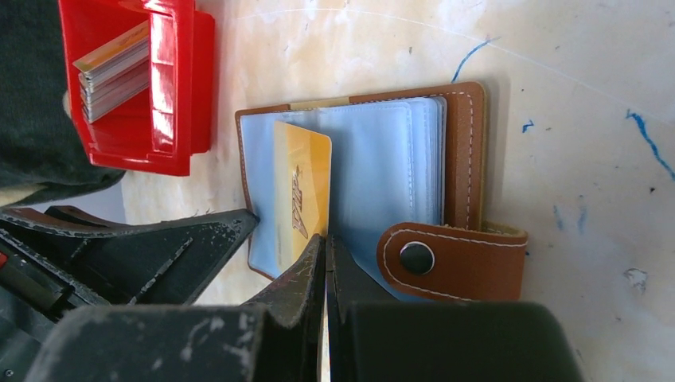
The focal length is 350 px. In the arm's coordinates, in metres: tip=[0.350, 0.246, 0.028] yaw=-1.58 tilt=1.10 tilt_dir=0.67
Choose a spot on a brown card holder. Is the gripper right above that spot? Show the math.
Brown card holder: pixel (477, 247)
Spot straight below the gripper: (350, 236)
Gap right in the picture ≈ 0.068 m
Gap up in the picture ≈ 0.012 m (as if seen from straight overhead; perspective puts the point's pixel below the landing spot)
Picture right, in the arm's axes = (cos(yaw), sin(yaw)) = (cos(-1.58), sin(-1.58)) = (-0.009, -1.000)
Picture up, in the arm's axes = (-sin(yaw), cos(yaw)) = (1.000, -0.009)
Move = gap right * picture right + gap up * picture up = 0.068 * (-0.009, -1.000) + 0.012 * (1.000, -0.009) = (0.011, -0.068) m
Goal = tip + move = (0.350, 0.246) + (0.011, -0.068) = (0.361, 0.178) m
Length of the move = sqrt(0.011^2 + (-0.068)^2) = 0.069 m
Lined up (within 0.02 m)? 0.069 >= 0.02, so no
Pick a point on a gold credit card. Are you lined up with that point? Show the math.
Gold credit card: pixel (303, 147)
Spot straight below the gripper: (350, 236)
Gap right in the picture ≈ -0.012 m
Gap up in the picture ≈ 0.041 m
Picture right, in the arm's axes = (cos(yaw), sin(yaw)) = (cos(-1.58), sin(-1.58)) = (-0.009, -1.000)
Picture up, in the arm's axes = (-sin(yaw), cos(yaw)) = (1.000, -0.009)
Move = gap right * picture right + gap up * picture up = -0.012 * (-0.009, -1.000) + 0.041 * (1.000, -0.009) = (0.041, 0.012) m
Goal = tip + move = (0.350, 0.246) + (0.041, 0.012) = (0.391, 0.258) m
Length of the move = sqrt(0.041^2 + 0.012^2) = 0.043 m
Lined up (within 0.02 m)? 0.043 >= 0.02, so no
